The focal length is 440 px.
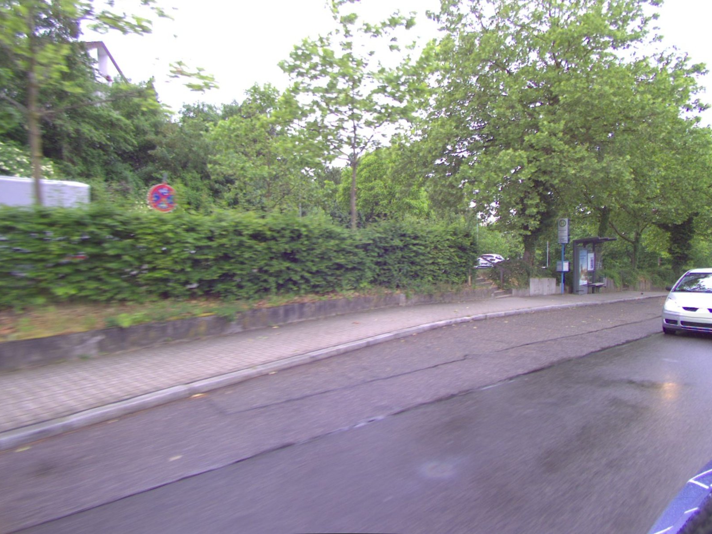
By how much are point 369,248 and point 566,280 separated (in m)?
14.8

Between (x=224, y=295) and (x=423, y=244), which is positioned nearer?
(x=224, y=295)

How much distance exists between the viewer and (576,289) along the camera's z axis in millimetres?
22376

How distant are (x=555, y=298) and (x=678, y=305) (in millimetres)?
7715

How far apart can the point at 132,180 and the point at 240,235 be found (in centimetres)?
2892

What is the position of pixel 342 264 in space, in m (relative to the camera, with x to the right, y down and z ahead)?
(-0.35, -0.07, 11.63)

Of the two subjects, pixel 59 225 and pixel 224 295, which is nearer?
pixel 59 225

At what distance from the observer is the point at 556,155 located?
16622 millimetres

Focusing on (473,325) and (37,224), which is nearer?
(37,224)

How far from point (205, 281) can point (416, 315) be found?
5.10 metres

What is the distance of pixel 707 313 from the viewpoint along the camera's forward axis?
956 cm

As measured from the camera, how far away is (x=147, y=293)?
7721 millimetres

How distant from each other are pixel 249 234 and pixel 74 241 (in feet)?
11.0

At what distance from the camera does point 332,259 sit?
10863 mm

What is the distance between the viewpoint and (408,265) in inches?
526

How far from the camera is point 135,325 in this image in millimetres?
6513

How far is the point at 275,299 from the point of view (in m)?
9.20

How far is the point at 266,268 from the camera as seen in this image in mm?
9294

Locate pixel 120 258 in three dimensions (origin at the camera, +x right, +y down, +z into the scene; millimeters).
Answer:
(-3879, -131, 7198)

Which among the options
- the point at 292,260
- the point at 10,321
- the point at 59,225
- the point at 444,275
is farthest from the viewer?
the point at 444,275

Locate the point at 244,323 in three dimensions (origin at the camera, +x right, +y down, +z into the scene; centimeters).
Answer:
(-209, 102, 825)

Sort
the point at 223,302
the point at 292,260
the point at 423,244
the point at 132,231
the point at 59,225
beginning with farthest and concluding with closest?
the point at 423,244 > the point at 292,260 > the point at 223,302 > the point at 132,231 > the point at 59,225

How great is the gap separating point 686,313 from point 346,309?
24.8 ft
